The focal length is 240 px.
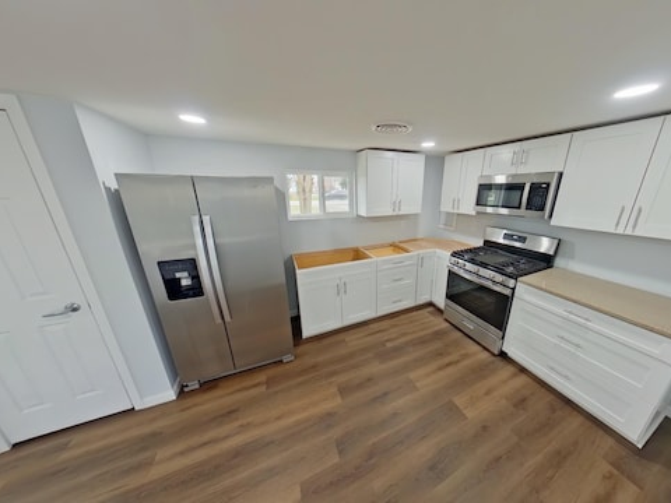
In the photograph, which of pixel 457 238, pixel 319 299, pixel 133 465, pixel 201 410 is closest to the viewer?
pixel 133 465

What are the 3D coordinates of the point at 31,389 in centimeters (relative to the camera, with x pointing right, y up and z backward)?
(-199, -93, -195)

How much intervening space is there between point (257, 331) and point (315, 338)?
0.73 m

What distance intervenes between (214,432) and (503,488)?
6.46 feet

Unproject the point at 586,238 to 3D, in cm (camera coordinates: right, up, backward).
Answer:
(234, 12, -184)

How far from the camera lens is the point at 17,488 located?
5.68 feet

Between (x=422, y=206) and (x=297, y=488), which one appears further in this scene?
(x=422, y=206)

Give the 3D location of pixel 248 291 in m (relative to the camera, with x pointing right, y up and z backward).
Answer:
(-0.71, -0.35, -2.27)

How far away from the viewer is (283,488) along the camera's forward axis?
1487 mm

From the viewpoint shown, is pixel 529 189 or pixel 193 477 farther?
pixel 529 189

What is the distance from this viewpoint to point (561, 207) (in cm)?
181

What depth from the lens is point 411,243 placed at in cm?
341

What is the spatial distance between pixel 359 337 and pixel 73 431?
2329 mm

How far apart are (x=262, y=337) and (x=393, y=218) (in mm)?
2294

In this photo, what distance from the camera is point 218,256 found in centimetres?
212

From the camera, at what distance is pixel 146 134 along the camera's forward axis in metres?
2.54

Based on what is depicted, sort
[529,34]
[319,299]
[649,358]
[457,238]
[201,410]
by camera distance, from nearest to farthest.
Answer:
[529,34] → [649,358] → [201,410] → [319,299] → [457,238]

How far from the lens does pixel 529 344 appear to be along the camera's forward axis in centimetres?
193

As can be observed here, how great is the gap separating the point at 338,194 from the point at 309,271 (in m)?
1.14

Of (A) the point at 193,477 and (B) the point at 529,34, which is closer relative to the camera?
(B) the point at 529,34

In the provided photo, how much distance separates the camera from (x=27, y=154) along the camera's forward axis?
163 cm

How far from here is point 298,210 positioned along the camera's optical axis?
10.1 feet

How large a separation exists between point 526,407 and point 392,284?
1.73 meters
